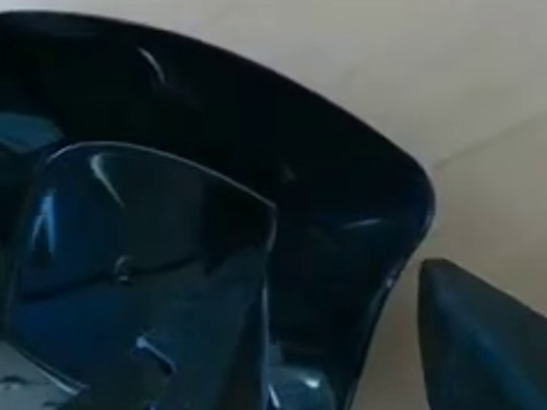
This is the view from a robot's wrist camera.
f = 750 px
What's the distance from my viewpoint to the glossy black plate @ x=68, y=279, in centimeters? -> 12.0 centimeters or so.
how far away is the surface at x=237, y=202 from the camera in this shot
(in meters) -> Around 0.112 meters.
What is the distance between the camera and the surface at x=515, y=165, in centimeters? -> It's about 11.3 centimeters away.
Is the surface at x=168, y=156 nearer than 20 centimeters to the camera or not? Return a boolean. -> true
